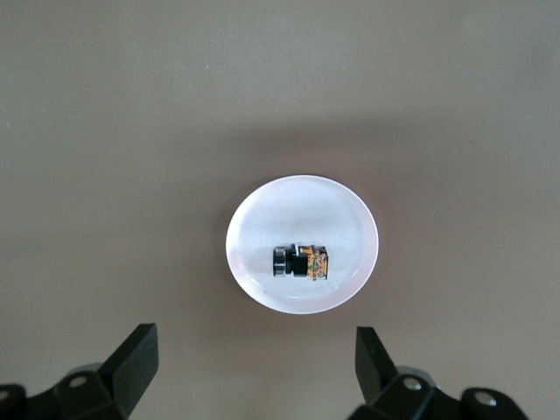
<question>tool tip to the orange switch at x=299, y=262, distance please
Use cm.</question>
<answer>About 24.2 cm straight-line.</answer>
<question>What is the fingertip distance to the small pinkish-white plate at x=297, y=211 in cm?</question>
<answer>About 25.8 cm.</answer>
